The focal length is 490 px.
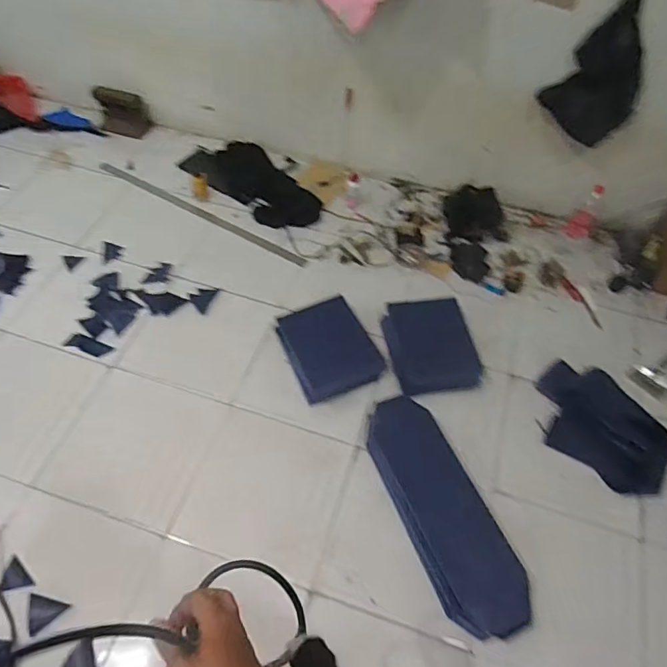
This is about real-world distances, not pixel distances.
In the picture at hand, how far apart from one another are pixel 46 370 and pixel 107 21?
54.90 inches

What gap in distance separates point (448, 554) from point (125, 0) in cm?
217.6

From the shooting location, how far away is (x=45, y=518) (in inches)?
50.05

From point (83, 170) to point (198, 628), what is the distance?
195.7 cm

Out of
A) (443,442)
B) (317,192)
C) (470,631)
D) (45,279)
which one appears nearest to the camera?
(470,631)

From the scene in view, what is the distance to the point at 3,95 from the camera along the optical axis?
2097mm

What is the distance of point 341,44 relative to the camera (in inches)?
66.47

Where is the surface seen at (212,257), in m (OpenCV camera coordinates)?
(-0.430, -0.271, 1.760)

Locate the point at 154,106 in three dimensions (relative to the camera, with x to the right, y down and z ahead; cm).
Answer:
(-74.3, -94.3, 206.8)

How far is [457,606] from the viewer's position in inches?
46.80

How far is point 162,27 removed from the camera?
1859mm

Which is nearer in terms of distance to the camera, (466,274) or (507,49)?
(507,49)

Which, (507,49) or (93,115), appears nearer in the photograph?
(507,49)

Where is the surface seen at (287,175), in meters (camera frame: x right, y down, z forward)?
(-0.191, -0.647, 2.036)

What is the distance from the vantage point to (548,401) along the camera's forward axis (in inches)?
59.50

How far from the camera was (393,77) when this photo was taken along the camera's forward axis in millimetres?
1717

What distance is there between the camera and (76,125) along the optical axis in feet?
6.994

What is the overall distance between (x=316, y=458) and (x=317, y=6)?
4.590 feet

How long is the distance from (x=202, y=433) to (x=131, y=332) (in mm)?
438

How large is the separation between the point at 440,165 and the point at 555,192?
0.426 m

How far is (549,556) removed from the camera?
4.298 feet

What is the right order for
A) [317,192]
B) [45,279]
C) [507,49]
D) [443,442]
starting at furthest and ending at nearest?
[317,192] > [45,279] > [507,49] > [443,442]

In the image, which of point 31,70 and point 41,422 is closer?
point 41,422
